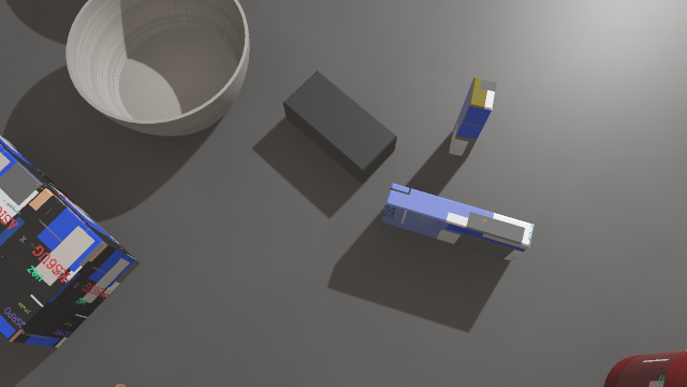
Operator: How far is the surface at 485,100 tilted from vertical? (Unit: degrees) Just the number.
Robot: 89
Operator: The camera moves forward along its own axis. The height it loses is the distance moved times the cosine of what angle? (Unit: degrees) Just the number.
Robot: 19
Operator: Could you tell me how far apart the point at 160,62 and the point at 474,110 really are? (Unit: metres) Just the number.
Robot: 0.202
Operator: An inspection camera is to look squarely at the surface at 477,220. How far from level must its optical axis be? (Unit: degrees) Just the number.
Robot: 90
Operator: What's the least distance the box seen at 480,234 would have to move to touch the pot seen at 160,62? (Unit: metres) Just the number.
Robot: 0.103
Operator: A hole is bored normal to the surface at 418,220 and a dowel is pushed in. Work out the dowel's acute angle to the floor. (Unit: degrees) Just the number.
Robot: 0
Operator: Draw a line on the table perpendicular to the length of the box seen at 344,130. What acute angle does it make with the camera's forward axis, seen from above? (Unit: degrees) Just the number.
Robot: 43
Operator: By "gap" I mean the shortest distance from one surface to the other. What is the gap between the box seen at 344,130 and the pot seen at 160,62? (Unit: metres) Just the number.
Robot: 0.026
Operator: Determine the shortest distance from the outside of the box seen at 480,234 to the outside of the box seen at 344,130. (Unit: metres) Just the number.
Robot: 0.019
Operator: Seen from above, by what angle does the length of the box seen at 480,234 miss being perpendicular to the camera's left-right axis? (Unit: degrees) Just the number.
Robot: 70
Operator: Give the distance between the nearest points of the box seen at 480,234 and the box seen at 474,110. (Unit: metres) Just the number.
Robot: 0.040
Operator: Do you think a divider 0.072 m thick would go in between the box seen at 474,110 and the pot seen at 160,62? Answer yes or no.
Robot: yes
